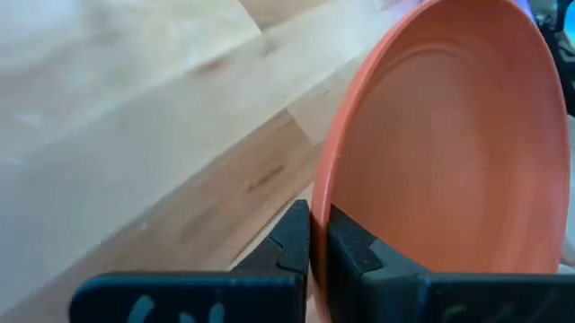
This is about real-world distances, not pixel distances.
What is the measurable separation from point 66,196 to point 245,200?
75 mm

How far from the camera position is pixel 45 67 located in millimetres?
119

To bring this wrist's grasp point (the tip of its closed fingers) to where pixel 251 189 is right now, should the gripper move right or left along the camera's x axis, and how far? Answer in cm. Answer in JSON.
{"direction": "left", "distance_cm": 3.0}

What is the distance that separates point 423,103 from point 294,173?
7.7 cm

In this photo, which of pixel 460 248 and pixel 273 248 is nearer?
pixel 273 248

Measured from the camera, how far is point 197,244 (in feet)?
0.44

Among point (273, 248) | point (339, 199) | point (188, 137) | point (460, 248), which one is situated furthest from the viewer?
point (460, 248)

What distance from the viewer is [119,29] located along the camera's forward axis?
0.14 meters

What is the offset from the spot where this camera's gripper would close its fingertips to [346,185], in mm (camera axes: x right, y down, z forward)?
(13, -10, 9)

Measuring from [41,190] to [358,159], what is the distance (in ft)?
0.41

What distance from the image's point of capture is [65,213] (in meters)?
0.11

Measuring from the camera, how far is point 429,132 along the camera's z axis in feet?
0.49

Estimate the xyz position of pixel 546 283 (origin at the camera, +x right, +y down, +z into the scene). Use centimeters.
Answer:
(3.2, 1.5, 3.6)

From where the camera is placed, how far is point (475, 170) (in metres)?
0.17

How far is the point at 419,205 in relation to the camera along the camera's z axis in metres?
0.15

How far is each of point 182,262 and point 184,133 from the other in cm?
6.0

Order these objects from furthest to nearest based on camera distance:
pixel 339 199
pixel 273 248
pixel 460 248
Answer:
pixel 460 248 → pixel 339 199 → pixel 273 248

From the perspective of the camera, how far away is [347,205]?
0.392ft

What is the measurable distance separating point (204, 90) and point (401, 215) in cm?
11.9

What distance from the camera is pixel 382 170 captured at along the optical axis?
13.4 cm

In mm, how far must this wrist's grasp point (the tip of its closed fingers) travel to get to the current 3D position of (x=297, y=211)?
18

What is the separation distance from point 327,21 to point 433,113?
10.8cm

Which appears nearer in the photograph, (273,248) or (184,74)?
(273,248)

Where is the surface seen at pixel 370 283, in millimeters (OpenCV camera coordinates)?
(16, 23, 56)

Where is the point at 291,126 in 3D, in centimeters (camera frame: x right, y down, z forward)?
(0.1, -2.2, 17.4)

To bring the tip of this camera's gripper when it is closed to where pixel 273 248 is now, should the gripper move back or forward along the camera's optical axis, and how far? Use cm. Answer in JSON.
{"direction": "back", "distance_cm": 4.1}
